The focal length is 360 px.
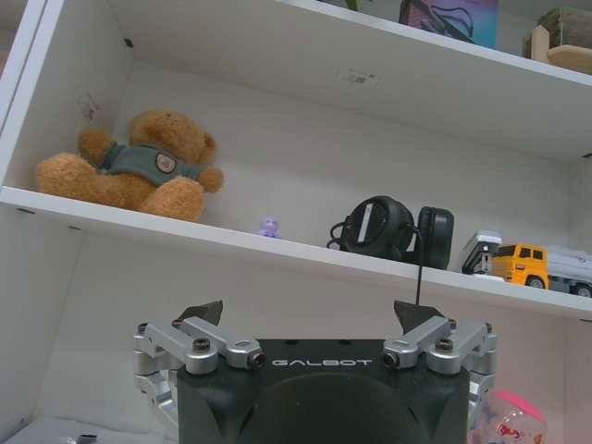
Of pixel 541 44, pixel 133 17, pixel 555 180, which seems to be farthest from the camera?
pixel 555 180

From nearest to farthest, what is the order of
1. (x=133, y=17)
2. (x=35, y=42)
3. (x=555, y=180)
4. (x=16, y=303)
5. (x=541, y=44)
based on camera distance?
(x=35, y=42) < (x=16, y=303) < (x=133, y=17) < (x=541, y=44) < (x=555, y=180)

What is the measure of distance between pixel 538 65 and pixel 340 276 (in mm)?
448

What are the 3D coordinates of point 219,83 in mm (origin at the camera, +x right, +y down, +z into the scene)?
(-143, -280, 716)

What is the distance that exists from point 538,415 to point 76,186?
0.79m

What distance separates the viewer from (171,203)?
0.46 metres

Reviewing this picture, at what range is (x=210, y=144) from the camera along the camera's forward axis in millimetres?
670

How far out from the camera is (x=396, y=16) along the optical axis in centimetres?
77.6

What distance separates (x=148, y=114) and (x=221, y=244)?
0.29m

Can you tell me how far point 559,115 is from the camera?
2.091ft

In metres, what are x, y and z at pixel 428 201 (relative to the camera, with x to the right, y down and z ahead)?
(0.280, -0.048, 0.742)

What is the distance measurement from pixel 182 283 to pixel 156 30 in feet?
1.42

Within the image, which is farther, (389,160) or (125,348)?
(389,160)

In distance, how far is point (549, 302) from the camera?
47.7cm

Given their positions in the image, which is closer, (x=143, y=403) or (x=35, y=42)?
(x=35, y=42)

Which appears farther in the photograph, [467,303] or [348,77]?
[467,303]

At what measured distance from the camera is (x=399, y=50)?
1.803 feet

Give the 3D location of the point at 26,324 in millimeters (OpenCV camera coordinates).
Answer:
(-377, 141, 508)

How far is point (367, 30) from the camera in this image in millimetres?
522

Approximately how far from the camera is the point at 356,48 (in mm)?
563

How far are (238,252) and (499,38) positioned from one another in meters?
0.77

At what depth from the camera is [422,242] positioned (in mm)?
486

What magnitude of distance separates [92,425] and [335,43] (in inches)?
28.48
